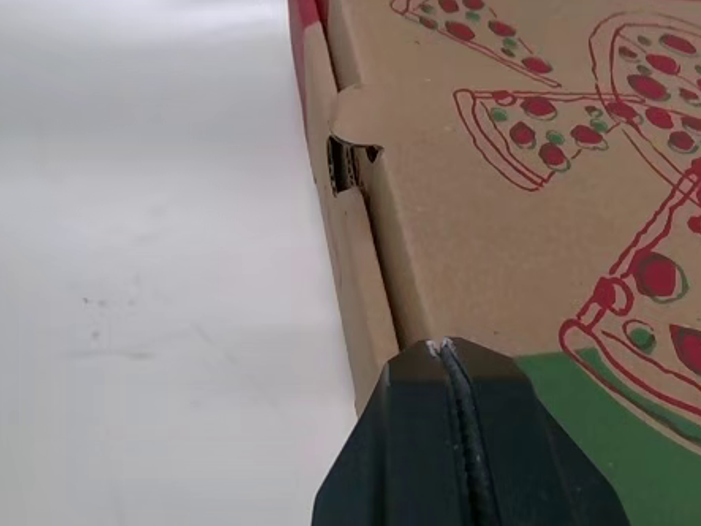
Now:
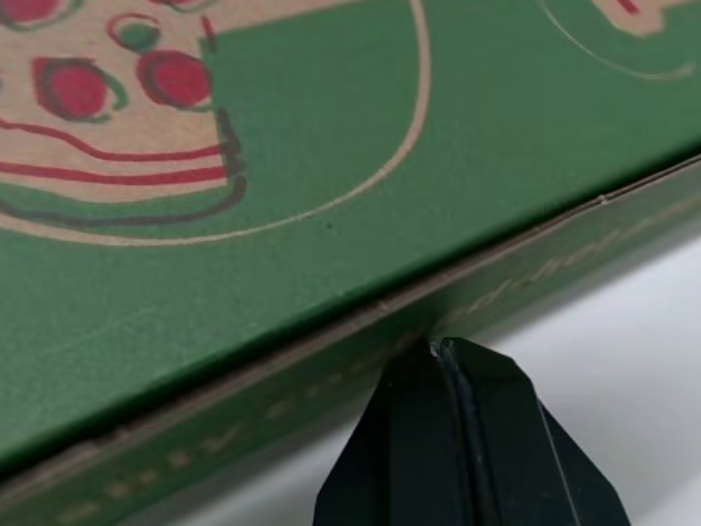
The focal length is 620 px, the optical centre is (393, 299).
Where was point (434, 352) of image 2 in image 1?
on the gripper
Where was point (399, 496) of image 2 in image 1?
on the gripper
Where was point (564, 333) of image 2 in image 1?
out of view
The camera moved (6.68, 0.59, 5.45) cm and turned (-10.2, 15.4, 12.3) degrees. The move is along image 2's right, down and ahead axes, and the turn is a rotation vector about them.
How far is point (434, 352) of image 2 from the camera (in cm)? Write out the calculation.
In image 1: it moves with the camera, so can't triangulate
Estimated depth ≈ 8.3 cm
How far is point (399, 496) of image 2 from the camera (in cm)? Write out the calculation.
In image 1: it moves with the camera, so can't triangulate
Estimated depth ≈ 6.1 cm
